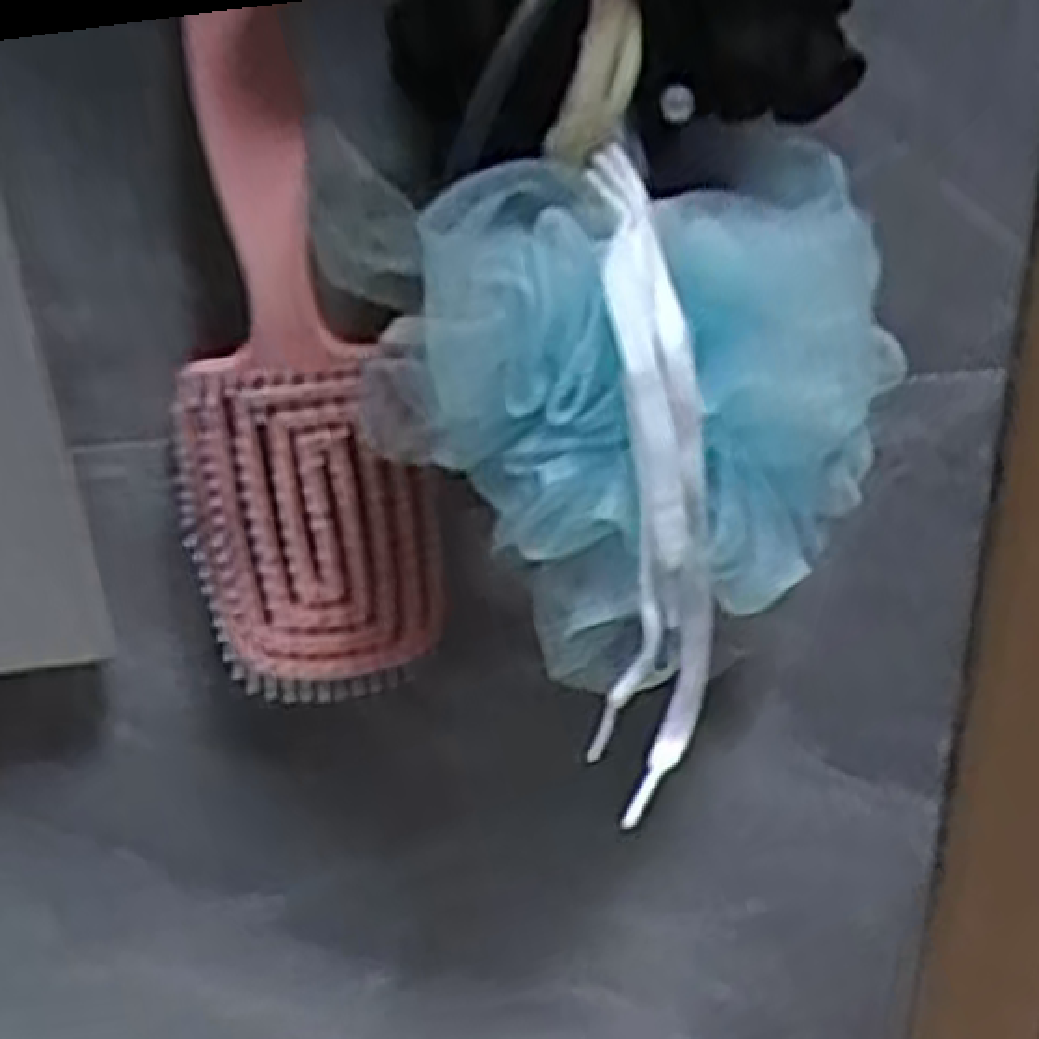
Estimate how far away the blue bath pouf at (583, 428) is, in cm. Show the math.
Opposite edges: (623, 150), (623, 828)
Real size ≈ 18.9 cm
Size in the image = 828 - 150 = 678 px
Focal length ≈ 1460 px
Distance = focal length · real size / size in the image = 1460 · 18.9 / 678 = 40.7 cm
